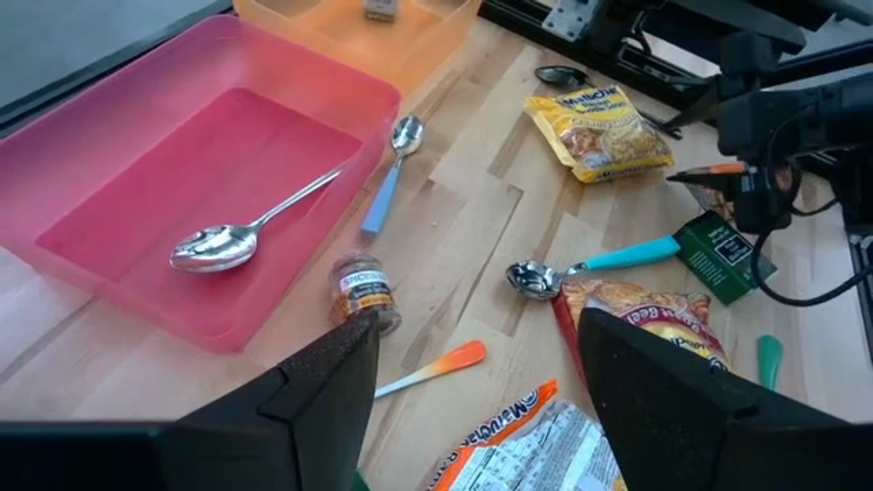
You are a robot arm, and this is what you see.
What is the lateral distance, with direction, from the gripper tips to the yellow noodle packet? Use a full sentence. Measured sideways from the fingers, the position of the yellow noodle packet is 160mm to the right.
The yellow noodle packet — how far ahead of the fingertips along the approach axis? Use a full sentence. Counting only the direction the gripper points, the yellow noodle packet is ahead of the jaw tips by 374mm.
My hand camera: how far up or down to the yellow noodle packet from my aim? Use a full sentence. The vertical component of the yellow noodle packet's offset from the gripper axis, in the wrist image, is 4mm up.
